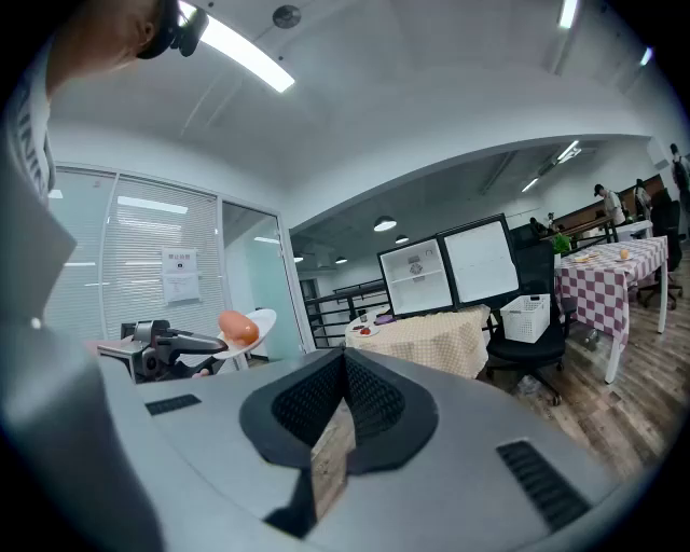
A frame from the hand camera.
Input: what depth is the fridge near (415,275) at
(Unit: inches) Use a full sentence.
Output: The fridge near (415,275) lies at roughly 43.4 inches from the camera.
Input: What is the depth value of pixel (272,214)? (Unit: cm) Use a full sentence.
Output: Pixel (272,214) sits 210.5 centimetres from the camera.
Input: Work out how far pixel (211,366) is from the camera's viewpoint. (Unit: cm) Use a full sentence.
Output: The depth of pixel (211,366) is 18.4 centimetres.
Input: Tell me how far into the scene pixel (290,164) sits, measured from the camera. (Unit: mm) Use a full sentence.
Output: Measured from the camera, pixel (290,164) is 2330 millimetres away.
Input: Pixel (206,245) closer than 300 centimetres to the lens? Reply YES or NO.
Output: YES
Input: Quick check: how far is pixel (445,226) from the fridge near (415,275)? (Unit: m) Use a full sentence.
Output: distance from pixel (445,226) to the fridge near (415,275) is roughly 3.574 metres
